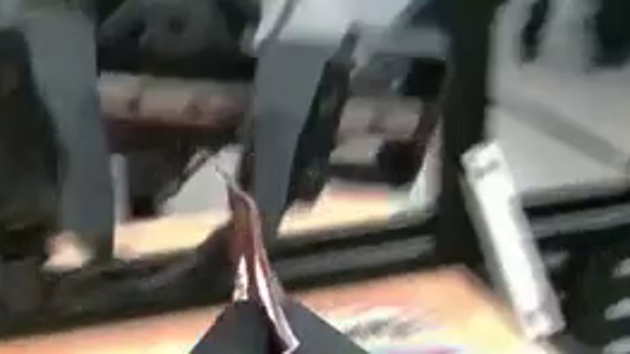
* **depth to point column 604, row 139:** 122.9 inches
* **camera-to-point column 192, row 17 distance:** 9.5 inches
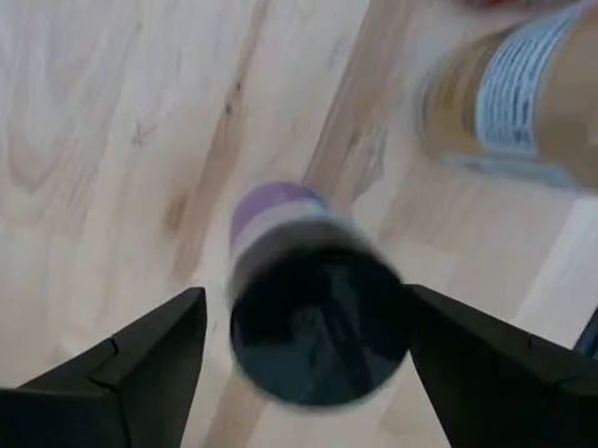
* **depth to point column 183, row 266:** 7.9 inches
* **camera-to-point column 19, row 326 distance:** 7.7 inches
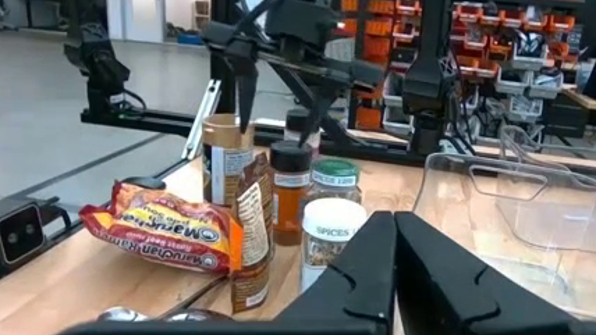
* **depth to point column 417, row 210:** 22.9 inches
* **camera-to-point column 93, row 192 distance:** 102.1 inches
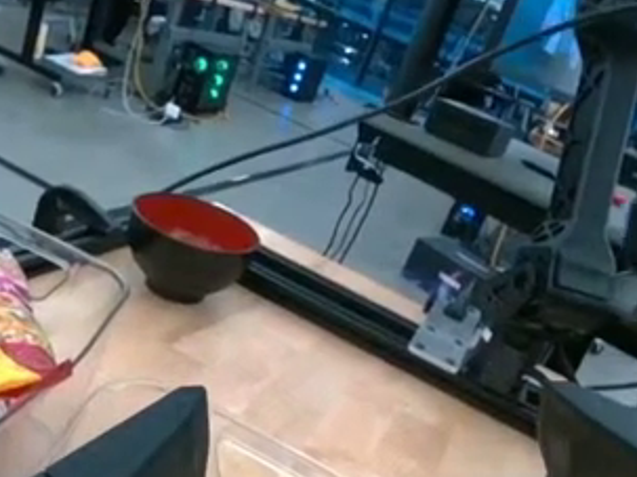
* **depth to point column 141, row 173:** 132.0 inches
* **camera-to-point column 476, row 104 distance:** 41.6 inches
